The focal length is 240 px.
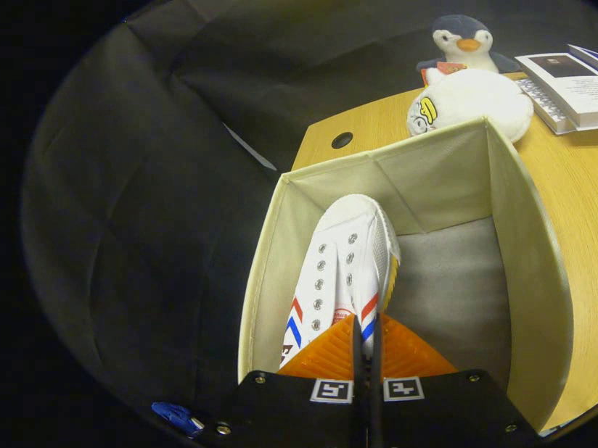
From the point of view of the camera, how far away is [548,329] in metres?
0.059

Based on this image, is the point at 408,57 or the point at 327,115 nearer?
the point at 408,57

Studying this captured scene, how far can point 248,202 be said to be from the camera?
32.36 inches

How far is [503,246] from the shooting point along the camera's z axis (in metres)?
0.173

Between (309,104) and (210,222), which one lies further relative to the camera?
(210,222)

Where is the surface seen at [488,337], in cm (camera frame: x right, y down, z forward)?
(18.9, 14.5, 16.5)

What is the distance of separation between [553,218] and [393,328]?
0.259 metres

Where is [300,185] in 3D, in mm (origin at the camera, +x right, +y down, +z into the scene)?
(0, -42, 229)

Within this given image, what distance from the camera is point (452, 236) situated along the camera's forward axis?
24.3cm

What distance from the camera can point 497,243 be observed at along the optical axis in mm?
199

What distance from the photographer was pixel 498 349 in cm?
14.9

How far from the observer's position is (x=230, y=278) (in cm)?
73.9

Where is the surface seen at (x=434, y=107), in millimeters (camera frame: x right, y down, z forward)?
(168, -183, 244)

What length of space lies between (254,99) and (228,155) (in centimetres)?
22.9

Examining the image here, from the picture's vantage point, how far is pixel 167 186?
24.63 inches

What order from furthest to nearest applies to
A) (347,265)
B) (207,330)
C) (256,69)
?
(207,330)
(256,69)
(347,265)

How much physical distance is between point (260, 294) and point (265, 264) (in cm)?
2.7

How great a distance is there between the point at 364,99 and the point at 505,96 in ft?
1.529

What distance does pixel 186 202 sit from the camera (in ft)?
2.195

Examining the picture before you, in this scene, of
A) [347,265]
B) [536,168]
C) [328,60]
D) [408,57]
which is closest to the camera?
[347,265]

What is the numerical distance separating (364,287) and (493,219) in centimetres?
19.7

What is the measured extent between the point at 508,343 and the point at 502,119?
0.309 metres

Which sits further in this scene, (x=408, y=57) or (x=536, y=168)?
(x=408, y=57)
